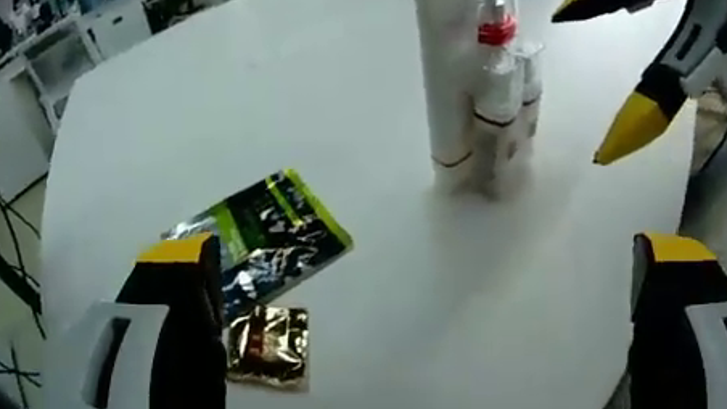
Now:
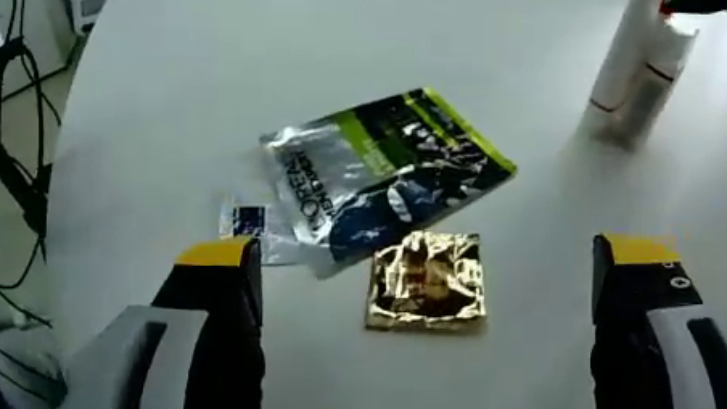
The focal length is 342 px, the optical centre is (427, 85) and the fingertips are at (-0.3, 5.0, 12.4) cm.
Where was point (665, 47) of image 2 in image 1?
[486, 90]
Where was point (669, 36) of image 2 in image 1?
[486, 77]
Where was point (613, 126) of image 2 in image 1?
[468, 178]
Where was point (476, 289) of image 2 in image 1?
[301, 354]
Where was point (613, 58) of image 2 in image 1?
[435, 110]
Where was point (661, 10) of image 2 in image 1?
[483, 43]
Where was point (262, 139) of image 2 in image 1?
[164, 235]
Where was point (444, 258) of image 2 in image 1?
[279, 328]
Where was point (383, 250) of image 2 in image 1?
[236, 320]
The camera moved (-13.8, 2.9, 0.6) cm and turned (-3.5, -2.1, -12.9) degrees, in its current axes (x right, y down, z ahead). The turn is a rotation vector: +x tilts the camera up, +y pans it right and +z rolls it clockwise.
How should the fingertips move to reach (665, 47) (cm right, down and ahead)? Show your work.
In image 1: (486, 90)
Lens distortion: too large to triangulate
Depth by eye ≈ 21.7 cm
Right of the camera ≈ 18.5 cm
Down from the camera ≈ -3.0 cm
From the fingertips = (right, down, depth) - fingertips = (18.5, -3.0, 21.7) - (-0.3, 5.0, 12.4) = (18.8, -8.0, 9.3) cm
Is that point where the fingertips would close? no
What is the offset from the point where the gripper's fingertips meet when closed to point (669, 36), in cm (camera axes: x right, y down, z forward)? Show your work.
In image 1: (486, 77)
Lens distortion: too large to triangulate
Depth by eye ≈ 21.2 cm
Right of the camera ≈ 18.7 cm
Down from the camera ≈ -3.8 cm
From the fingertips = (right, down, depth) - fingertips = (18.7, -3.8, 21.2) - (-0.3, 5.0, 12.4) = (19.0, -8.8, 8.8) cm
Is that point where the fingertips would close? no
